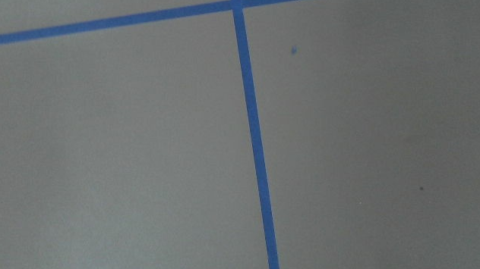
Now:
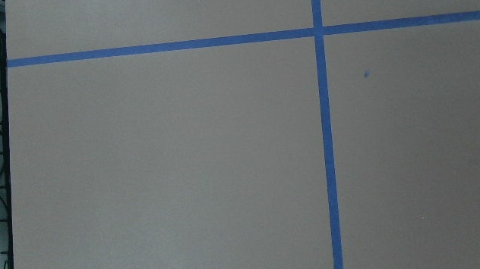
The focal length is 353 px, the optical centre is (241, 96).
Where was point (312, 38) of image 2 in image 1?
[230, 12]
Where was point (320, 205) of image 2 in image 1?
[250, 200]
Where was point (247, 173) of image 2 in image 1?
[168, 172]
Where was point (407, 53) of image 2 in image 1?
[336, 24]
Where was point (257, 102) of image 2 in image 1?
[172, 91]
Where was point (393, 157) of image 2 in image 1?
[326, 141]
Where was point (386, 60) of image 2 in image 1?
[313, 33]
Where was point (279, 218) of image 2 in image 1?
[206, 218]
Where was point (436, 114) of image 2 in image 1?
[369, 91]
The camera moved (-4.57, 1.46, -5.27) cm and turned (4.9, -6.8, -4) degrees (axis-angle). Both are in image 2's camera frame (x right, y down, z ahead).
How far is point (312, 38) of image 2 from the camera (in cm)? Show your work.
In image 1: (230, 12)
Lens distortion: small
Corrected for the turn = (230, 12) rotated by (-4.9, 6.8, 4) degrees = (277, 44)
Shift in x = 277 - 312 = -35 px
Pixels from centre = 277 - 241 = 36 px
Depth = (focal length × move right - pixels from centre × move ahead) / shift = (353 × (-4.57) - 36 × (-5.27)) / (-35) = (-1613.21 - (-189.72)) / (-35) = -1423.49 / (-35) = 40.7 cm
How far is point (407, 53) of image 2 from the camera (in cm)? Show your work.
In image 1: (336, 24)
Lens distortion: small
Corrected for the turn = (336, 24) rotated by (-4.9, 6.8, 4) degrees = (385, 61)
Shift in x = 385 - 407 = -22 px
Pixels from centre = 385 - 241 = 144 px
Depth = (focal length × move right - pixels from centre × move ahead) / shift = (353 × (-4.57) - 144 × (-5.27)) / (-22) = (-1613.21 - (-758.88)) / (-22) = -854.33 / (-22) = 38.8 cm
